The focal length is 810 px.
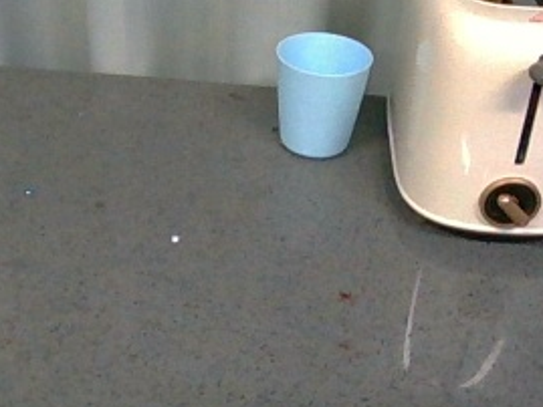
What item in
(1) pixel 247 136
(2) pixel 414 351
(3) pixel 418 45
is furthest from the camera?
(1) pixel 247 136

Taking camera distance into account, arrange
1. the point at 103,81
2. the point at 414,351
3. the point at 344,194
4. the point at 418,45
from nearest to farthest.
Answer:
1. the point at 414,351
2. the point at 418,45
3. the point at 344,194
4. the point at 103,81

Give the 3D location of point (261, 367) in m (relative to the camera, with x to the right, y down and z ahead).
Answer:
(-0.006, 0.095, 0.474)

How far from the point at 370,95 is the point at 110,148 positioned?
0.263m

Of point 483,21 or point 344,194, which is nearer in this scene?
point 483,21

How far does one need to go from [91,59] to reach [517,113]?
1.381 ft

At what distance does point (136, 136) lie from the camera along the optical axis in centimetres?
68.5

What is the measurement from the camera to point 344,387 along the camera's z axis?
0.467 metres

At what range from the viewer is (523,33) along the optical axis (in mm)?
510

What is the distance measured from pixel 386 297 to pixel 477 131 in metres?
0.126

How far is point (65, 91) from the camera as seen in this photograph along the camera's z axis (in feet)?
2.445

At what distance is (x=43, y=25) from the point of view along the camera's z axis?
75.9 centimetres

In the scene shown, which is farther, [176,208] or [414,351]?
[176,208]

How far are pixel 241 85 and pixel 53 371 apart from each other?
39.6 cm

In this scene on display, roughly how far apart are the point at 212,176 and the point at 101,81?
20.0cm

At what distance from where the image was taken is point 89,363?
1.525 ft

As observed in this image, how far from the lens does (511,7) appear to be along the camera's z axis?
533mm

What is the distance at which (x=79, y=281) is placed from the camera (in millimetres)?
524

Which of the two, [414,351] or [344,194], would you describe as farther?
[344,194]

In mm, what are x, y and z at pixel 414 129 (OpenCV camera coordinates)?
(103, -54, 590)

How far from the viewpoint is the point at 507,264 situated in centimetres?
57.4

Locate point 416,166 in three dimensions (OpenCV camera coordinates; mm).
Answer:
(105, -28, 592)

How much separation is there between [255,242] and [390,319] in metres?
0.113
